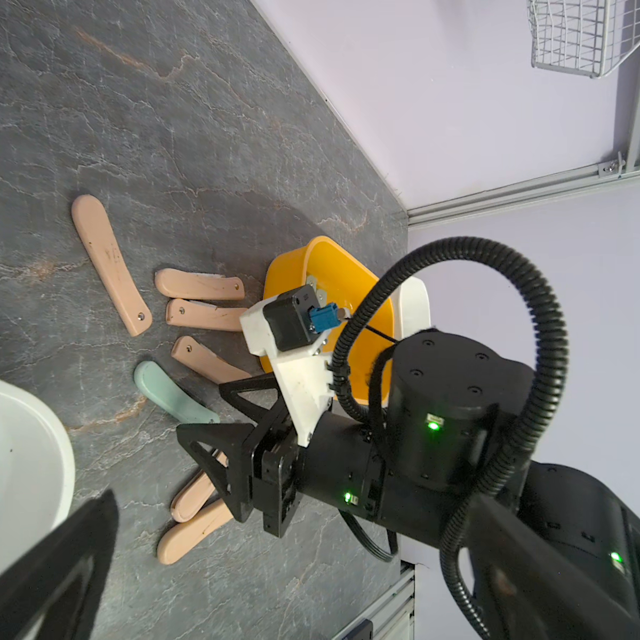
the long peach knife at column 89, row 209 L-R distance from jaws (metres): left: 0.13
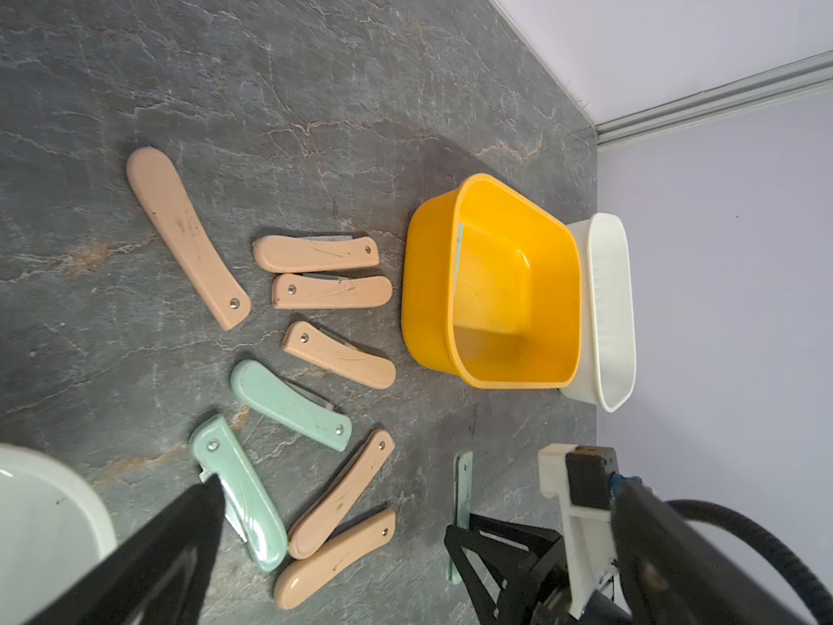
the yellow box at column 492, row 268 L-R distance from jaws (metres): right: 0.10
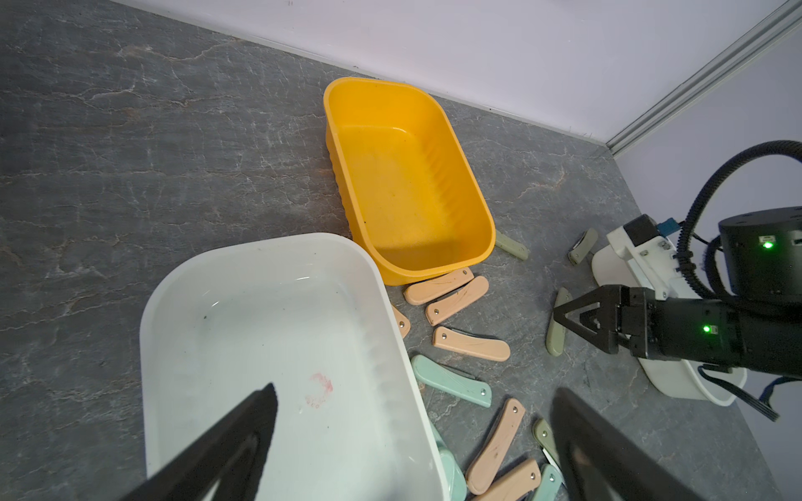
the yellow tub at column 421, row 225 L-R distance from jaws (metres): right: 0.02
